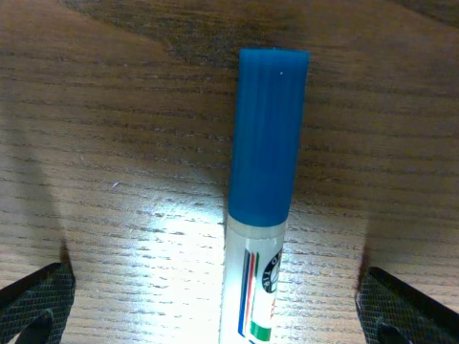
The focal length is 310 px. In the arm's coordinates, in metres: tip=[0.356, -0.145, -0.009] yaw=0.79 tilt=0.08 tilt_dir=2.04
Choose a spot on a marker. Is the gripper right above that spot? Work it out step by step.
Marker: at (272, 67)
Where the gripper would land: (210, 279)
Error right in the image ≈ 0.012 m
Error up in the image ≈ 0.063 m
Image right, in the arm's axes = (cos(yaw), sin(yaw)) = (cos(0.79), sin(0.79)) = (0.704, 0.710)
Image up, in the arm's axes = (-sin(yaw), cos(yaw)) = (-0.710, 0.704)
Move = error right · image right + error up · image up = 0.012 · (0.704, 0.710) + 0.063 · (-0.710, 0.704) = (-0.036, 0.053) m
New position = tip + move = (0.356, -0.145) + (-0.036, 0.053) = (0.320, -0.092) m
Distance to move = √((-0.036)² + 0.053²) = 0.064 m
Lined up (within 0.02 m)? 0.064 ≥ 0.02, so no
